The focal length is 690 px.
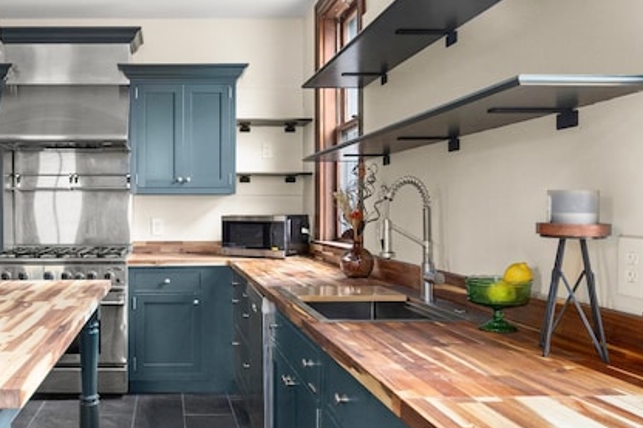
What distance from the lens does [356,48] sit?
2812mm

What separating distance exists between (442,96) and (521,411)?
69.3 inches

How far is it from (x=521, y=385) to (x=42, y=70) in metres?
4.61

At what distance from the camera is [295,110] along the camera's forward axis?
5336 mm

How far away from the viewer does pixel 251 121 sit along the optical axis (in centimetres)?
518

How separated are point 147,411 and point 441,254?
2.40 m

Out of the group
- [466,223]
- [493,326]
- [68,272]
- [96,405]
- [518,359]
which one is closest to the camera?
[518,359]

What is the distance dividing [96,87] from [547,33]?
3.85 meters

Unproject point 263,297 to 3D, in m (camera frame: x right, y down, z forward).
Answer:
(-0.25, 0.37, 3.06)

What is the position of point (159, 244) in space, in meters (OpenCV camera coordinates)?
(-1.22, 0.24, 5.37)

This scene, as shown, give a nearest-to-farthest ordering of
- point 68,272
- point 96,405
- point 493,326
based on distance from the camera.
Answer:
1. point 493,326
2. point 96,405
3. point 68,272

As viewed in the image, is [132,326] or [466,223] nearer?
[466,223]

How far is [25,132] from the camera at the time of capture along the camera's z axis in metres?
4.85

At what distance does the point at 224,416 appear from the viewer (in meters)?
4.19

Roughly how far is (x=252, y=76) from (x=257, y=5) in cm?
56

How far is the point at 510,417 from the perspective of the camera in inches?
42.6

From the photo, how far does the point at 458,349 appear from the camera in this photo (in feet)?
5.42

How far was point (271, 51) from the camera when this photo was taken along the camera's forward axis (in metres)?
5.40

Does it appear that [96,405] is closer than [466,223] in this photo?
No

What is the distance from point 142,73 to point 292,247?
163 centimetres

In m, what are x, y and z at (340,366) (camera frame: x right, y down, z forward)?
(0.05, 0.39, 1.75)

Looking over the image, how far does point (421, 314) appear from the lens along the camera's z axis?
2.52 m

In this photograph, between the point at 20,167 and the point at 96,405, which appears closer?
the point at 96,405
